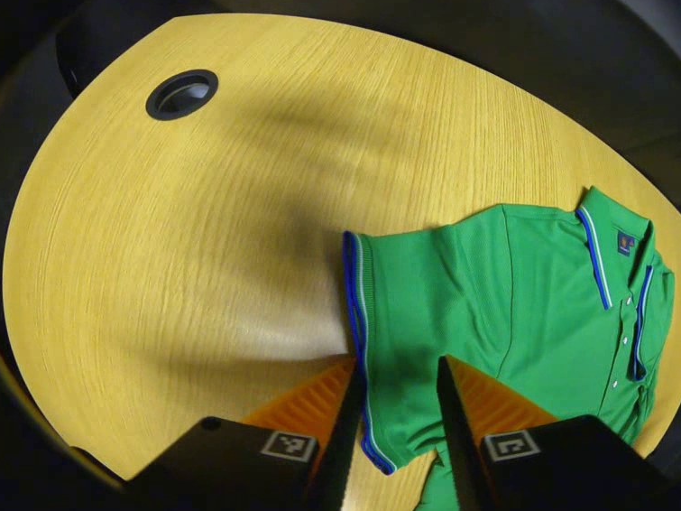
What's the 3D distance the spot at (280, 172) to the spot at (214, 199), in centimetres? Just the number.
4.1
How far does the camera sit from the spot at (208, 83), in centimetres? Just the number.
15.4
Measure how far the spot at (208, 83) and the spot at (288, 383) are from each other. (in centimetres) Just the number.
21.9
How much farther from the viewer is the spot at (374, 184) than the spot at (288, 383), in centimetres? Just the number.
2.4
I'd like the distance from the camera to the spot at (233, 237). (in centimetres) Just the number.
14.4
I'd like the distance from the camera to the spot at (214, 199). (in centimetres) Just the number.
14.5
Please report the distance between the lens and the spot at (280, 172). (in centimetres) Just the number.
15.2
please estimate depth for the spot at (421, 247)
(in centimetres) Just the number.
15.5
